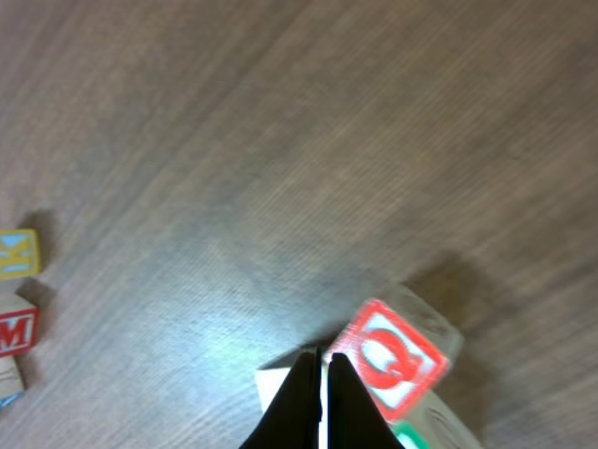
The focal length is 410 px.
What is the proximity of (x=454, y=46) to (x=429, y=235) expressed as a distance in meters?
0.068

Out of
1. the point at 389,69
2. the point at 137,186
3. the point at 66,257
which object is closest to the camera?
the point at 389,69

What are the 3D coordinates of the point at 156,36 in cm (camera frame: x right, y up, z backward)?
(-7.4, 9.8, -21.4)

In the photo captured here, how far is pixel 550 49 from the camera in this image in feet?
0.412

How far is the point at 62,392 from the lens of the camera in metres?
0.262

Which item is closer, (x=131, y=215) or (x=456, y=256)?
(x=456, y=256)

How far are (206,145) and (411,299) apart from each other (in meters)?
0.121

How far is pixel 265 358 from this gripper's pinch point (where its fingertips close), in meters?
0.095

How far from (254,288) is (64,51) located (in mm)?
195

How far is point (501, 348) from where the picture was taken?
0.443 ft

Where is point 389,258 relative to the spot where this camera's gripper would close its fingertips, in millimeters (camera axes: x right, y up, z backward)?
(29, 21, -59)

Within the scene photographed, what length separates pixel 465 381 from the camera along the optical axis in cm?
14.1

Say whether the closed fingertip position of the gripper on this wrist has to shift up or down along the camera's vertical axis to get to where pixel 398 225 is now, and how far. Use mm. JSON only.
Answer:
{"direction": "up", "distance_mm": 34}

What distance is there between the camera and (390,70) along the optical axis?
152 mm

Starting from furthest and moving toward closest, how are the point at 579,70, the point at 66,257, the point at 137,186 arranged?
the point at 66,257, the point at 137,186, the point at 579,70

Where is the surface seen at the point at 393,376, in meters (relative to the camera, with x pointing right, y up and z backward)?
(0.029, -0.047, -0.124)

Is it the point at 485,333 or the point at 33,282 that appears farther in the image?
the point at 33,282

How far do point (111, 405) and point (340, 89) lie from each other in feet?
0.709

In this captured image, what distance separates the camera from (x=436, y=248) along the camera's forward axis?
145 mm

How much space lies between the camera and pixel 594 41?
4.71 inches

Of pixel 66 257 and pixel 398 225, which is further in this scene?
pixel 66 257

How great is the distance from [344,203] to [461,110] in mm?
56

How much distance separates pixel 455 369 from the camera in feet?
0.469

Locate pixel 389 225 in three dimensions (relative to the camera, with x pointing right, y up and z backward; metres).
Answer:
(0.035, 0.000, -0.154)

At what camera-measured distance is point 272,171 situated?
0.590ft

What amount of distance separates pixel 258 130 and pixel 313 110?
0.028m

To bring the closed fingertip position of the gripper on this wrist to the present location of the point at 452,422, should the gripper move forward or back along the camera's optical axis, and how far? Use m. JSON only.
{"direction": "forward", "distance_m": 0.043}
